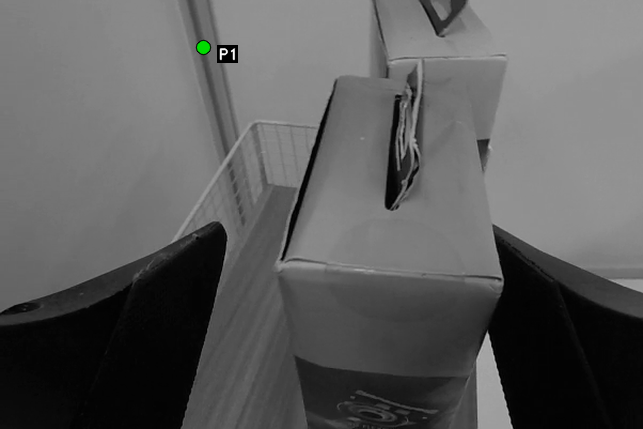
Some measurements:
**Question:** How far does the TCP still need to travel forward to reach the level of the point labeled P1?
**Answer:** 37.0 cm.

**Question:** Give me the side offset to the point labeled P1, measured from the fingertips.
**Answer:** 17.6 cm left.

